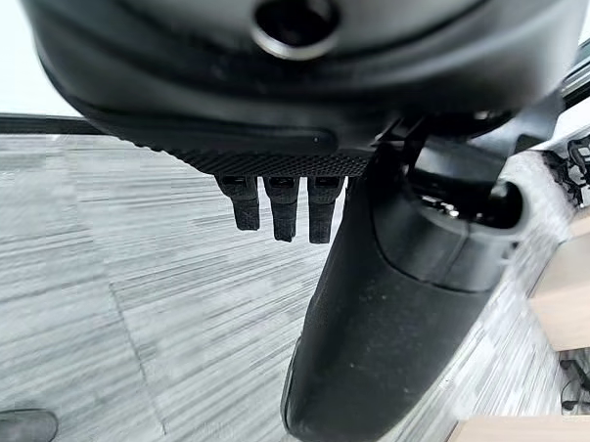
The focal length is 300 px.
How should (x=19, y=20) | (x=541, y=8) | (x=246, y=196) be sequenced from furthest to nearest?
(x=19, y=20) > (x=246, y=196) > (x=541, y=8)

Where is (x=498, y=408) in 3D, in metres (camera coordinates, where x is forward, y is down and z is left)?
(1.110, 0.747, -0.811)

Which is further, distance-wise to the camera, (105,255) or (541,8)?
(105,255)

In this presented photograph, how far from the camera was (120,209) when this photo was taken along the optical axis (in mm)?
667

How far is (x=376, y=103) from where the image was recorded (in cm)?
5.0

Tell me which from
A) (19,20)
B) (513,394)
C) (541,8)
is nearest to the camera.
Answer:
(541,8)

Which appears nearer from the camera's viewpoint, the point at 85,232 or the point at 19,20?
the point at 19,20

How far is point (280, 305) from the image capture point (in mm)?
774

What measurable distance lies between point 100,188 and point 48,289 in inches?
9.05

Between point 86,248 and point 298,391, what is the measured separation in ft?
2.175

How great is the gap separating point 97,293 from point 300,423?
0.628 meters

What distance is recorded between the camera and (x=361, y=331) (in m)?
0.061

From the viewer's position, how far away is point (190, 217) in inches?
29.47

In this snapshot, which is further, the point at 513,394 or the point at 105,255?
the point at 513,394

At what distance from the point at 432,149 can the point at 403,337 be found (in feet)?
0.123

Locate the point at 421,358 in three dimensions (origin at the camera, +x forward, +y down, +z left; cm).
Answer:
(6.0, 2.9, -2.6)

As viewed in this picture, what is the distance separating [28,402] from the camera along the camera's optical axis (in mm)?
466

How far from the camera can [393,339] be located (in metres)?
0.059

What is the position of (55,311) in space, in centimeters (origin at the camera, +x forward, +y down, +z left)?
(53.4, 15.9, 42.0)

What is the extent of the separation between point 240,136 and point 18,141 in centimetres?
78.9

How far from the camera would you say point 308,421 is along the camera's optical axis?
0.256ft

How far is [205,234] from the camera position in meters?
0.751

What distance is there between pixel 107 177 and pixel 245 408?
0.586m
